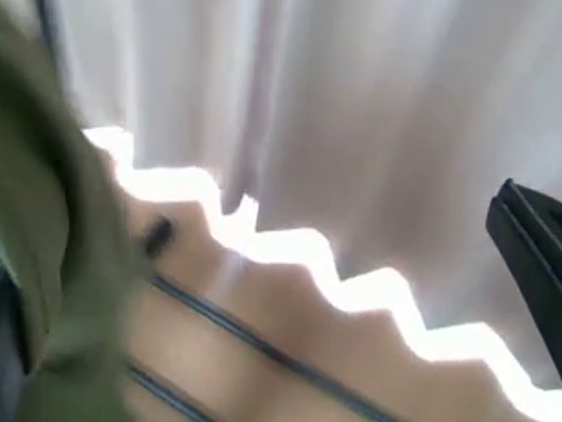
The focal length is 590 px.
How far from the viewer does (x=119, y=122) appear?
3.170 feet

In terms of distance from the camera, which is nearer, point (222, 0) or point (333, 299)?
point (222, 0)

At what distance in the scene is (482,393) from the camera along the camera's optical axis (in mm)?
934

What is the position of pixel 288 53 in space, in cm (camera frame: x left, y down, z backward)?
(-0.8, -18.6, -70.8)

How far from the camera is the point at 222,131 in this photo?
0.891 metres

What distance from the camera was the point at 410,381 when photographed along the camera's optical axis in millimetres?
930

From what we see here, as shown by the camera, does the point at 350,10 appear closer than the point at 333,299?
Yes

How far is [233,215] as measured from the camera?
1033 mm

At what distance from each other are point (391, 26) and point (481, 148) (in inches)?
7.17

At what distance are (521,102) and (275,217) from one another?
0.462 metres

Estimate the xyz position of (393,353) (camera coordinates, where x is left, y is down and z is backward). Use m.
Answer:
(-0.178, 0.227, -0.950)

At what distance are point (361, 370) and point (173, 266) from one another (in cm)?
34.8

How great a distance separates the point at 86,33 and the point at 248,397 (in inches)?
23.08

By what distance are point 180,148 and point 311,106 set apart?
11.09 inches

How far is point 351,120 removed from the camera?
0.753 meters

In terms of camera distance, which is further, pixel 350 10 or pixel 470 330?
pixel 470 330

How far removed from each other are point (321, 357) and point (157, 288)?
0.291m

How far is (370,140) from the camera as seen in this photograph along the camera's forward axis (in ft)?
2.508

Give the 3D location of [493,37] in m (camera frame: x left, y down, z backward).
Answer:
(-0.203, -0.166, -0.586)

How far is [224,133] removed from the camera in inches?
35.16

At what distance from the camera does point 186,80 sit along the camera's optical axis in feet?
2.704
